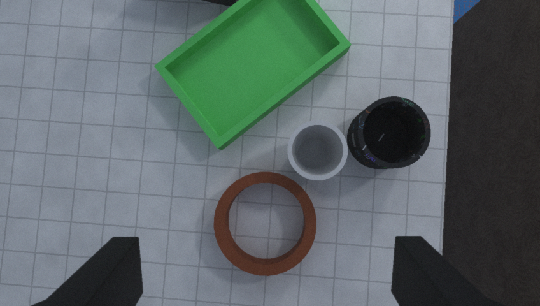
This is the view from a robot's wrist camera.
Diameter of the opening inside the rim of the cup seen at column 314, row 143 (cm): 4
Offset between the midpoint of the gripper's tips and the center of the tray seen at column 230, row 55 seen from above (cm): 15
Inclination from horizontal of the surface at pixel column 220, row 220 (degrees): 0
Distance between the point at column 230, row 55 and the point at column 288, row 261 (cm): 21
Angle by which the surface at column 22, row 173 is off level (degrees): 0
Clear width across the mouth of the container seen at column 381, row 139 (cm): 5
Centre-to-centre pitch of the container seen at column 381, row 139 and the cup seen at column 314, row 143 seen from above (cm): 7
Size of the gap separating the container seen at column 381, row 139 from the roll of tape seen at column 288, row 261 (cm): 6
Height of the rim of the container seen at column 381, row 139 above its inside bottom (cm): 5
